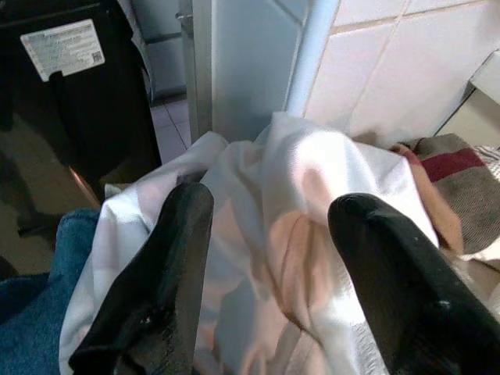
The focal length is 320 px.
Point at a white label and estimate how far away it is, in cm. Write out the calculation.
Pixel: (62, 48)
Opposite edges: (56, 26), (70, 74)
Apparent span = √((70 − 56)² + (74 − 26)²) = 50 px
Actual span ≈ 5.1 cm
Depth = focal length × actual span ÷ apparent span = 320 × 5.1 ÷ 50 = 32.6 cm
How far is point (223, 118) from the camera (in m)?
0.346
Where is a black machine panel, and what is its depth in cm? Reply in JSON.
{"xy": [74, 149], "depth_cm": 46.3}
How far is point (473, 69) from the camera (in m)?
0.260
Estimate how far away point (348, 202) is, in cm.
9.4
